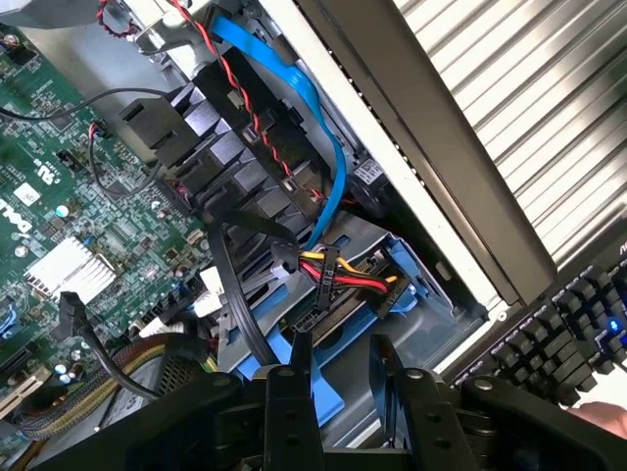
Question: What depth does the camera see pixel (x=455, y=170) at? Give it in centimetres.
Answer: About 17.1 cm.

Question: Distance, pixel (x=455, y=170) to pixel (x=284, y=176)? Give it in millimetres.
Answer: About 94 mm.

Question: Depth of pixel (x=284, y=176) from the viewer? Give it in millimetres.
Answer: About 222 mm.

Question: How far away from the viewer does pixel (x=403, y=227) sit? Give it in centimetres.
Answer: About 20.0 cm.

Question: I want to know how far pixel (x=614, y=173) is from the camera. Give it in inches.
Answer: About 15.6 in.

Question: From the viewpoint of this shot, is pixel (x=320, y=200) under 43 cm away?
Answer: Yes.

